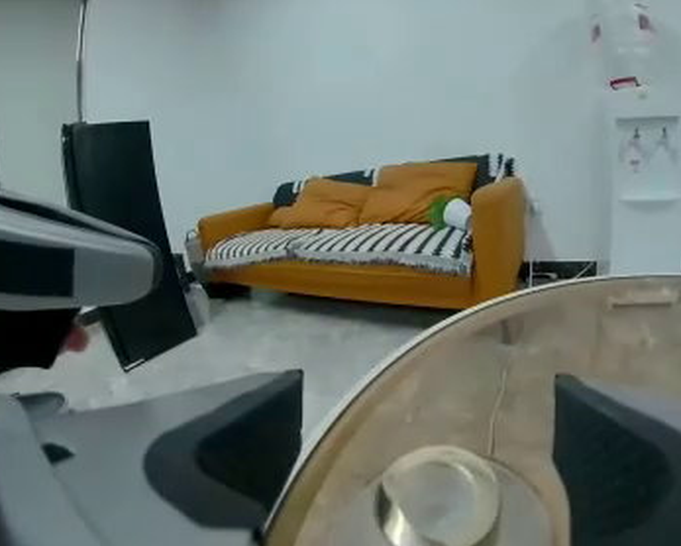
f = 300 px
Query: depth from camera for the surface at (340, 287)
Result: Approximately 1.25 m.
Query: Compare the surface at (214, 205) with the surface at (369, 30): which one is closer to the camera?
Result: The surface at (369, 30).
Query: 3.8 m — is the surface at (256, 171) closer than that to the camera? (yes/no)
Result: Yes
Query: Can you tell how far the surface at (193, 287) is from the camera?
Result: Roughly 2.45 m.
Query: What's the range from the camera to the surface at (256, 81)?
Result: Around 2.16 m.
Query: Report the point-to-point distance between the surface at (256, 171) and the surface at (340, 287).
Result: Somewhere around 1.69 m.
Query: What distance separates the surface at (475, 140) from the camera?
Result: Its depth is about 1.33 m.
